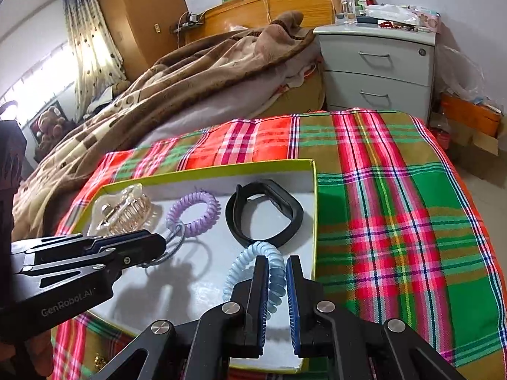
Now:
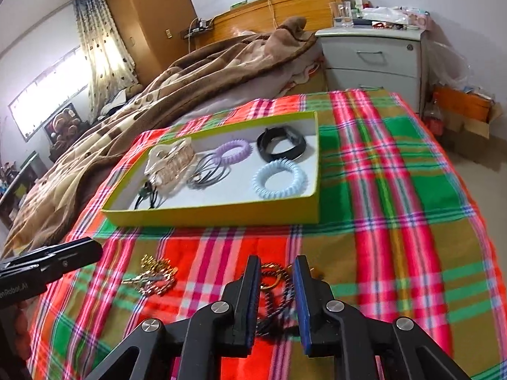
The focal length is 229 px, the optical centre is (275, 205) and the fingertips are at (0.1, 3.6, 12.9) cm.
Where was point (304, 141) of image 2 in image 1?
[300, 210]
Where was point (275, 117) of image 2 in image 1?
[254, 163]
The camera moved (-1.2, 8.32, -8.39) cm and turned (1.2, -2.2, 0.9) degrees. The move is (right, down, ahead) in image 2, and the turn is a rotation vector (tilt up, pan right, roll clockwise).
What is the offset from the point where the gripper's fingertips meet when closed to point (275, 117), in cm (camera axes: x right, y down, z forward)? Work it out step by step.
In image 1: (254, 163)
Lens distortion: too large to triangulate
Depth ≈ 27.9 cm
Right of the camera ≈ 0.1 cm
Down from the camera ≈ -11.3 cm
From the fingertips = (right, down, depth) − fingertips = (0.1, -11.3, 27.9) − (0.1, 3.6, 12.9) = (0.0, -14.9, 15.0) cm
Between the fingers? no
